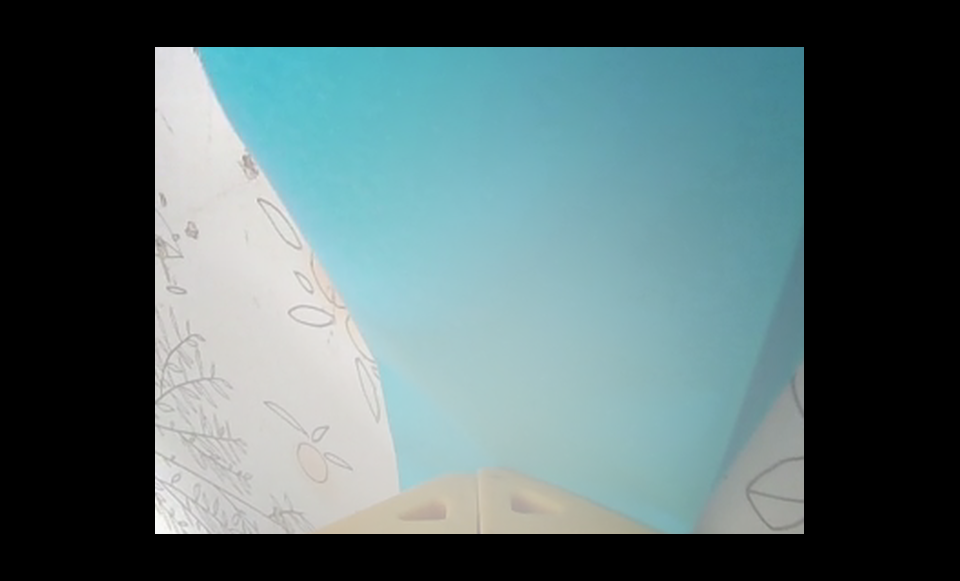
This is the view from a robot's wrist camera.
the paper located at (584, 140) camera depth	58 mm
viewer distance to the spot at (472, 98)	61 mm
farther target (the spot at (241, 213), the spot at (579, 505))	The spot at (241, 213)
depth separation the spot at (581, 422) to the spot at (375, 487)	36 mm
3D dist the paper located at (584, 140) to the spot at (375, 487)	75 mm
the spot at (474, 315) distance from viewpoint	77 mm
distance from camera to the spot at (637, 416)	73 mm
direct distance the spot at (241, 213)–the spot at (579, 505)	67 mm
